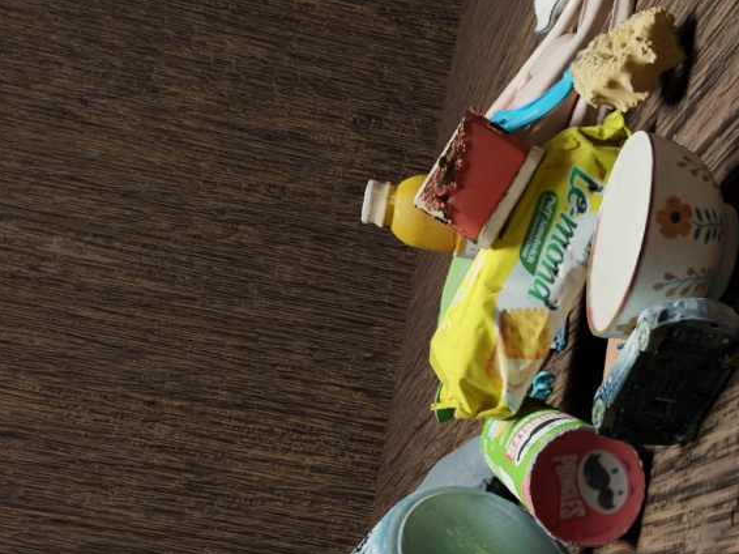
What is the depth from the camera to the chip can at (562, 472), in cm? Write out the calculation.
Opposite edges: (480, 435), (639, 514)
Real span across the line of sight ≈ 12.1 cm
Span in the image = sqrt((639 - 480)^2 + (514 - 435)^2) = 178 px
Focal length ≈ 1200 px
Depth = focal length * real span / span in the image = 1200 * 12.1 / 178 = 81.6 cm
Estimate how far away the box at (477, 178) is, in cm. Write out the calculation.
Opposite edges: (508, 132), (449, 228)
Real span across the line of sight ≈ 8.6 cm
Span in the image = sqrt((508 - 449)^2 + (228 - 132)^2) = 113 px
Depth = focal length * real span / span in the image = 1200 * 8.6 / 113 = 91.3 cm
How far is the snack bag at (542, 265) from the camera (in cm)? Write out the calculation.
Opposite edges: (616, 113), (450, 416)
Real span across the line of sight ≈ 26.2 cm
Span in the image = sqrt((616 - 450)^2 + (416 - 113)^2) = 345 px
Depth = focal length * real span / span in the image = 1200 * 26.2 / 345 = 91.1 cm
